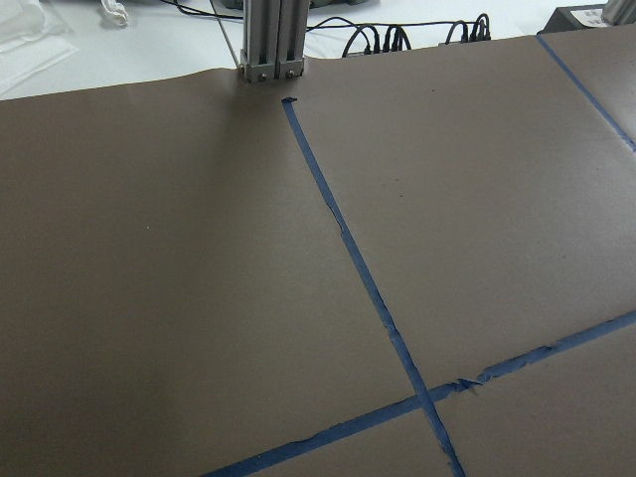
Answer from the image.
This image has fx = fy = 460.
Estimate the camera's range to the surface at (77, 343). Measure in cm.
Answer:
34.9 cm
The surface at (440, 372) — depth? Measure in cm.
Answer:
37.7 cm
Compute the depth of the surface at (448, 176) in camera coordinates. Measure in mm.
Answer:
494 mm
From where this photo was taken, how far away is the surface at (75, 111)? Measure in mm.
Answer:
466 mm
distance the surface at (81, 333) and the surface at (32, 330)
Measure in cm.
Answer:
3.6 cm
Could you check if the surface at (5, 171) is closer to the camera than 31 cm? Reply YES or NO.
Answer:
NO
